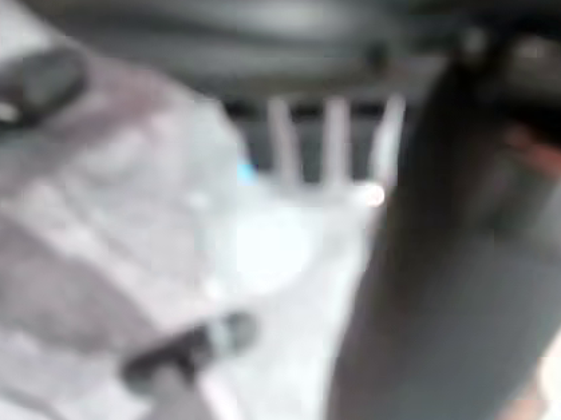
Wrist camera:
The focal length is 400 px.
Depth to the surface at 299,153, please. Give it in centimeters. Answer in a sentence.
The photo places the surface at 299,153 at a depth of 12.6cm.

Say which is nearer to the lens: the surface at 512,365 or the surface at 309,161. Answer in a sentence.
When the surface at 512,365 and the surface at 309,161 are compared by distance to the camera, the closer is the surface at 512,365.

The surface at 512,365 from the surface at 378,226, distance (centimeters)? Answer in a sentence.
The vector from the surface at 512,365 to the surface at 378,226 has a length of 3.6cm.

